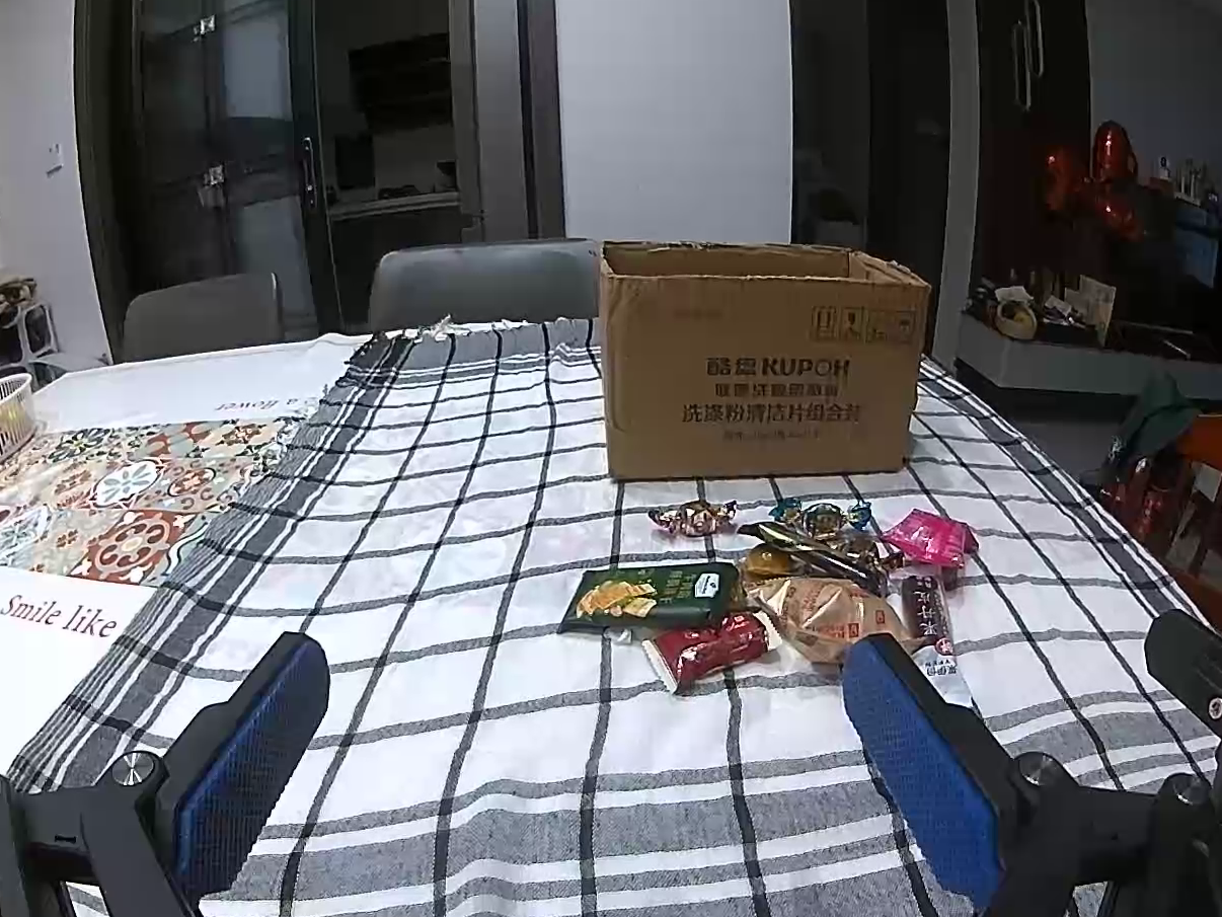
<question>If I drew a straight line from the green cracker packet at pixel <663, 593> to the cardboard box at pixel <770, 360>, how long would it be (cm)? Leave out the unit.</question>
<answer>18.7</answer>
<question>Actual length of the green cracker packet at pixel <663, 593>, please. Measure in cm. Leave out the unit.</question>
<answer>8.8</answer>
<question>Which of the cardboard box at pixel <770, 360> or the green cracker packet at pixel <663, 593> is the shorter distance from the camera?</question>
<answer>green cracker packet</answer>
